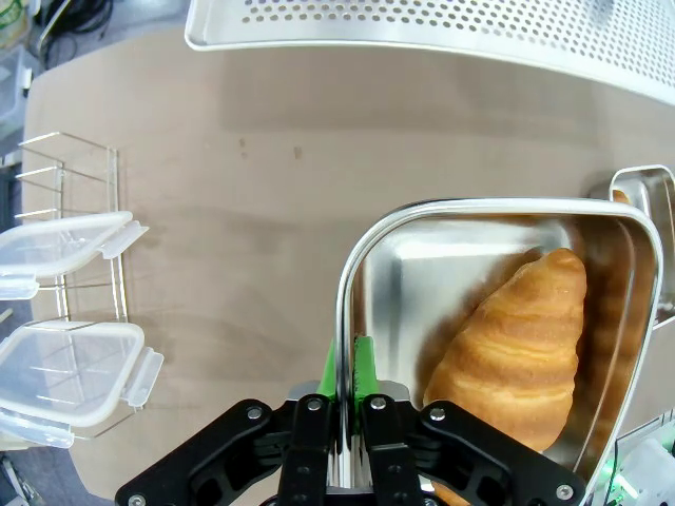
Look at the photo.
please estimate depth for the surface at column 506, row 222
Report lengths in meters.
0.163m
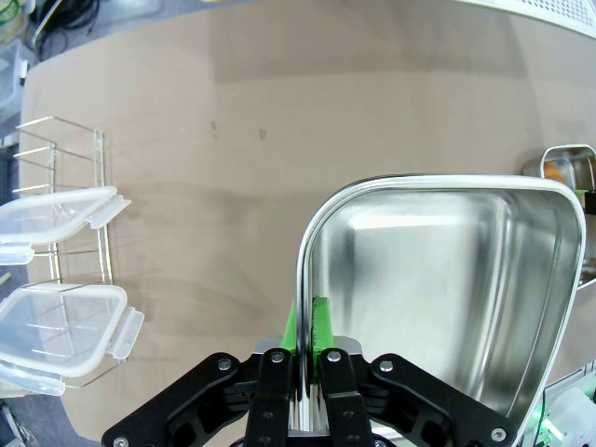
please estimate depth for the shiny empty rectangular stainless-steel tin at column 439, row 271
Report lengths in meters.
0.198m
